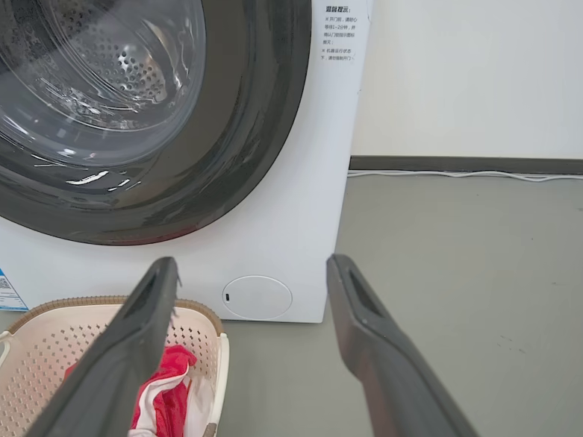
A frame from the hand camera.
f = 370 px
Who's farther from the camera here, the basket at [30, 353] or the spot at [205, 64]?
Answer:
basket at [30, 353]
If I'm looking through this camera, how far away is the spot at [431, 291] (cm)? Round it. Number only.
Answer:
71
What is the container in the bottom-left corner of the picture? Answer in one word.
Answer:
Basket
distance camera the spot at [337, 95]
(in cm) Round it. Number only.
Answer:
38
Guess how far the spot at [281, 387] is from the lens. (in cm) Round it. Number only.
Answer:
55
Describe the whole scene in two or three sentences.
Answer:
A white front-loading washing machine with a dark-rimmed round door stands on a plain grey floor, next to a pale wall with a dark baseboard and a thin white cable running along it. In front of the machine is a light-coloured perforated basket holding some red and white fabric. Two dark gripper fingers extend into view from the bottom.
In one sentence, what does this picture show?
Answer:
A gripper's two dark fingers reach toward a white front-loading washing machine with a laundry basket in front of it.
